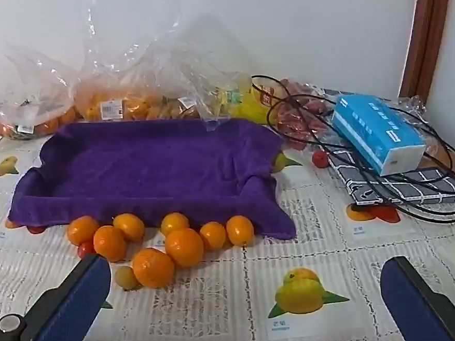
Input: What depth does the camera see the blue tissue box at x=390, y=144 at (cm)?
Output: 43.6
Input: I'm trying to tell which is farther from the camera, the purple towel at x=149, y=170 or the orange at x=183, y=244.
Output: purple towel
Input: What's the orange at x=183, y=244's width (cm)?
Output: 3.8
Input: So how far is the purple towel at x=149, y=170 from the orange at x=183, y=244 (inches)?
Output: 7.4
